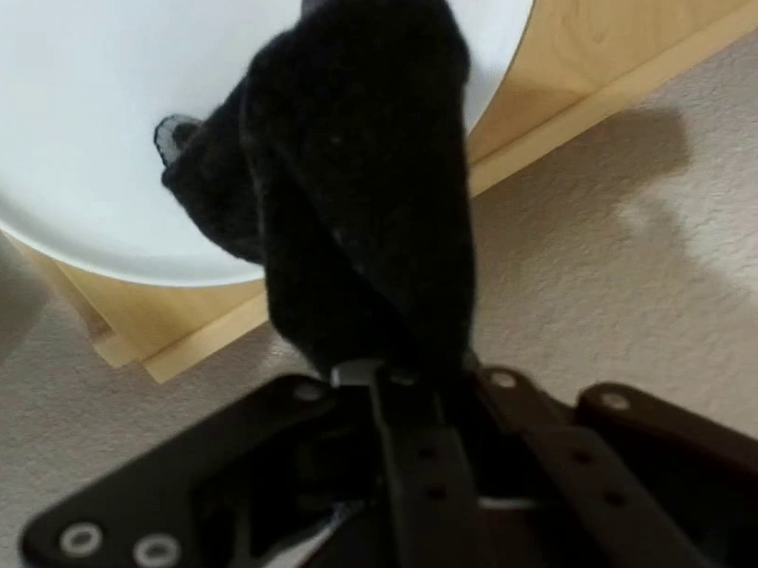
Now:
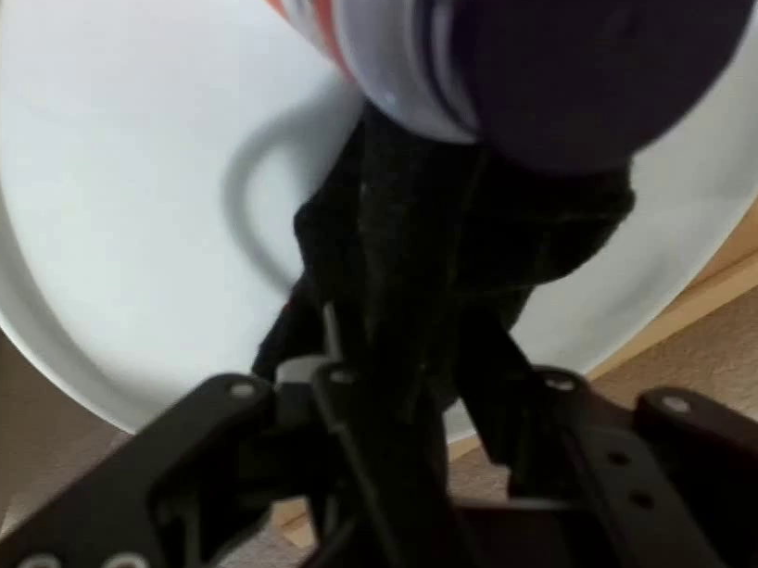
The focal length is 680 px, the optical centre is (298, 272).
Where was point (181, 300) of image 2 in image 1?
[43, 113]
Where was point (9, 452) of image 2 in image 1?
out of view
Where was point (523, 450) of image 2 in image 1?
on the gripper
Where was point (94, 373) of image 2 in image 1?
out of view
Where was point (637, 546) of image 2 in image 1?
on the gripper
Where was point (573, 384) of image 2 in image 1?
on the gripper
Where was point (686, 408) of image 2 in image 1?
on the gripper
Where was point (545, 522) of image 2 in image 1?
on the gripper
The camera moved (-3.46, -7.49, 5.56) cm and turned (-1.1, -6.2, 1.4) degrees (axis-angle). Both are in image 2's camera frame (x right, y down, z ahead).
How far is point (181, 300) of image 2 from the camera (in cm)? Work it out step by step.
Match in image 1: (43, 113)
Lens distortion: small
With the camera's turn undone = (43, 113) rotated by (1.1, 6.2, -1.4) degrees = (119, 110)
Parallax in y = 110 − 300 = -190 px
Pixels from centre = 110 − 272 = -162 px
Depth = (focal length × move down − pixels from centre × move ahead) / parallax = (680 × (-7.49) − (-162) × 5.56) / (-190) = (-5093.2 − (-900.72)) / (-190) = -4192.48 / (-190) = 22.1 cm
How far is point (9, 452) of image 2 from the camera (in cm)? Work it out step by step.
Match in image 1: out of view, so can't triangulate
Depth by eye ≈ 67.0 cm
